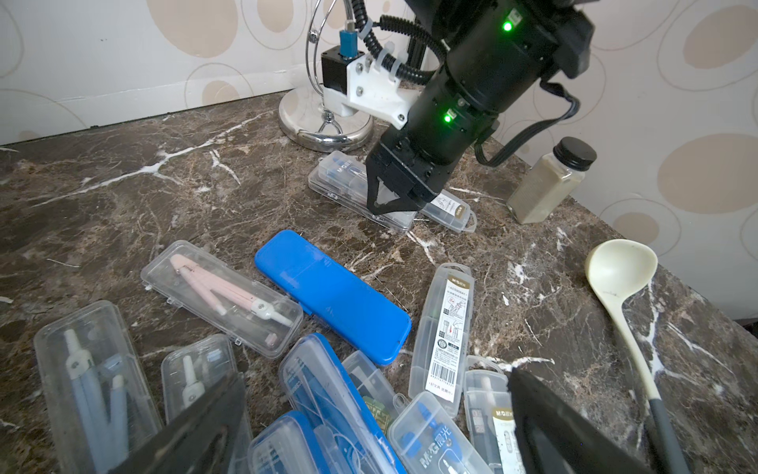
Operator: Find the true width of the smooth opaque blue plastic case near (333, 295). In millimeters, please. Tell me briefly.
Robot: Roughly 48 millimetres.
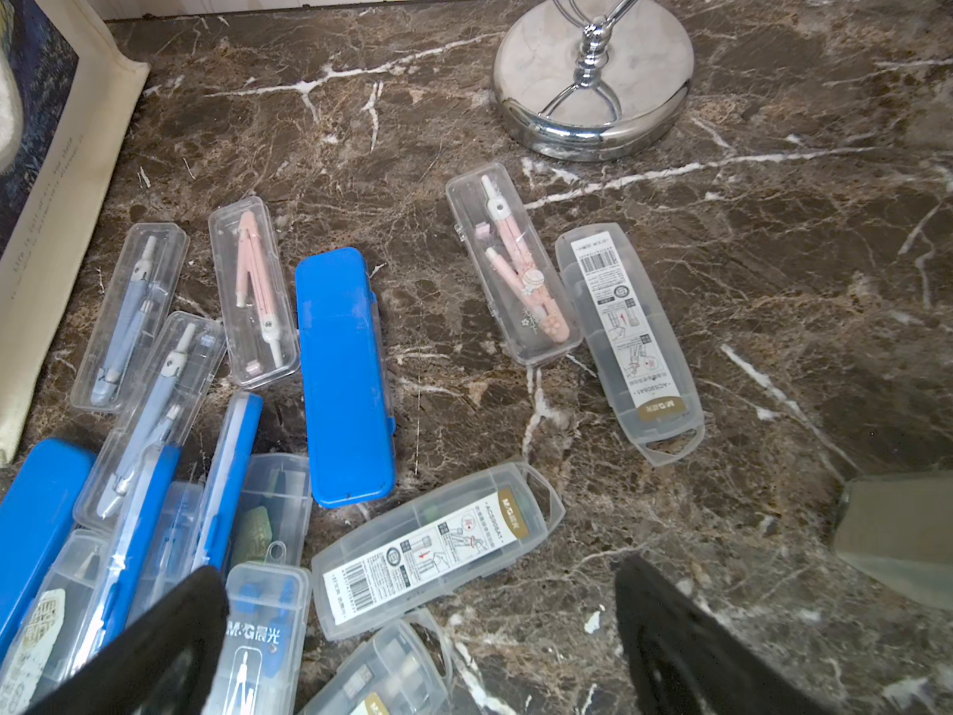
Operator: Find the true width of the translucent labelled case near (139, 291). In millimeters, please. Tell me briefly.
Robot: Roughly 48 millimetres.
